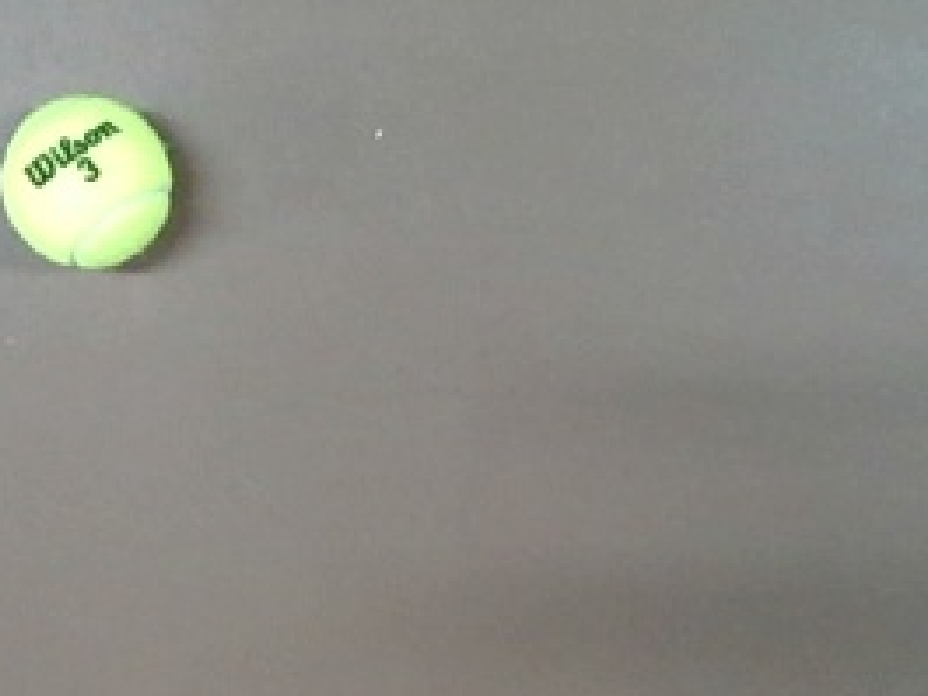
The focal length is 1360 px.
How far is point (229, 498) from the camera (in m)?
0.62
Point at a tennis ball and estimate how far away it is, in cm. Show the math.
Position in the image: (85, 173)
Opposite edges: (1, 181), (169, 181)
Size in pixels = 169 − 1 = 168 px
True size ≈ 6.8 cm
Depth = focal length × true size / size in pixels = 1360 × 6.8 / 168 = 55.0 cm
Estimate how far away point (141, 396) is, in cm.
61.2
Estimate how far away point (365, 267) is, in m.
0.60
